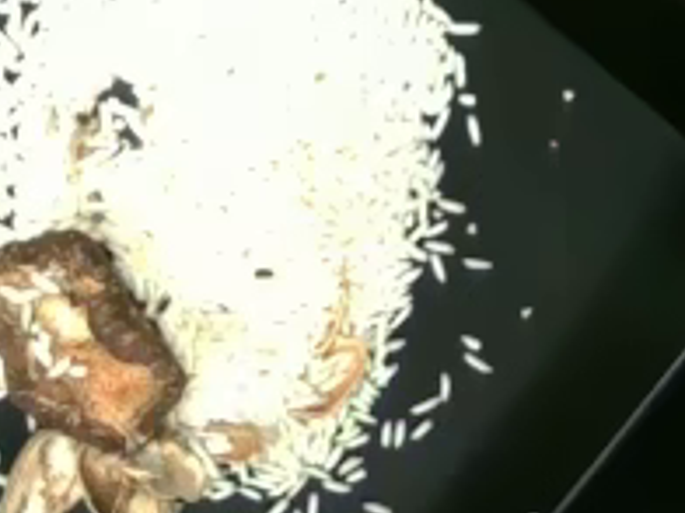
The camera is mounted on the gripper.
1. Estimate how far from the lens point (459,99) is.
about 22.4 cm
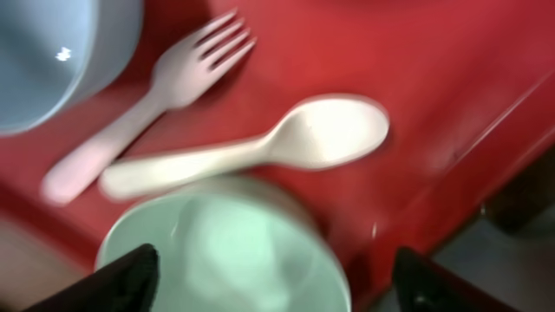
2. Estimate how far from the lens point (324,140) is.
about 13.4 cm
